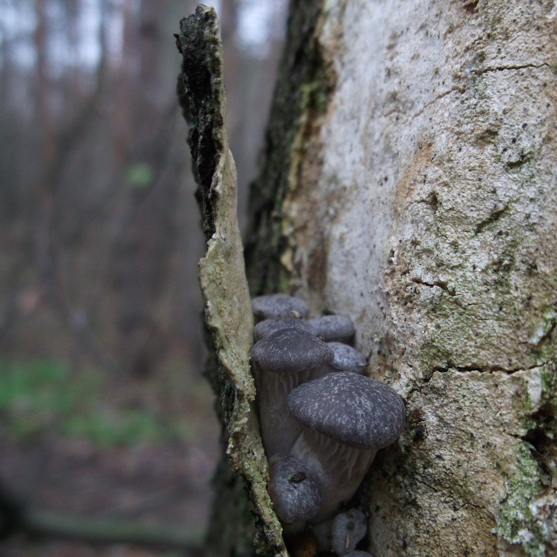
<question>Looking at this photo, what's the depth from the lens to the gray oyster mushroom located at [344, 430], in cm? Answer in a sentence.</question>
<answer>Measured from the camera, the gray oyster mushroom located at [344, 430] is 16.0 cm away.</answer>
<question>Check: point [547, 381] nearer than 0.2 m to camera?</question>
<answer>Yes</answer>
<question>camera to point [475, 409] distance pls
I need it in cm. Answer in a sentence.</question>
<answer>Looking through the camera, point [475, 409] is about 16.6 cm away.</answer>
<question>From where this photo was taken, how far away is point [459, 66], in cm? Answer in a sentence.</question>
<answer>Point [459, 66] has a depth from the camera of 17.5 cm.</answer>
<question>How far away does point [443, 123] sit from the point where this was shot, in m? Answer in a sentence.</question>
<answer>In camera coordinates, point [443, 123] has a depth of 0.178 m.</answer>
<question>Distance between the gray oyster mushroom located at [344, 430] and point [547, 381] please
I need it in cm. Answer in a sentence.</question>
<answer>Between the gray oyster mushroom located at [344, 430] and point [547, 381], the distance is 6.0 cm.</answer>
